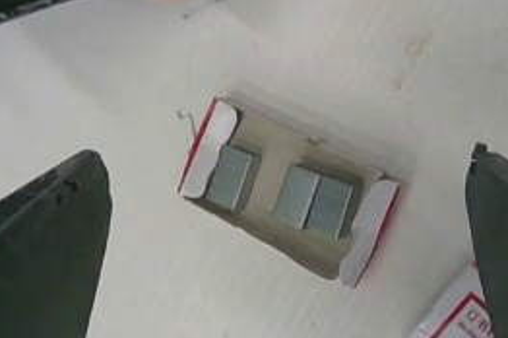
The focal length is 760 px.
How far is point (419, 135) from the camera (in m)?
0.248
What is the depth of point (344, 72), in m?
0.264
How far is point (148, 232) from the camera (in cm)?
29.0
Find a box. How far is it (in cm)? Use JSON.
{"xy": [313, 201], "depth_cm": 25.4}
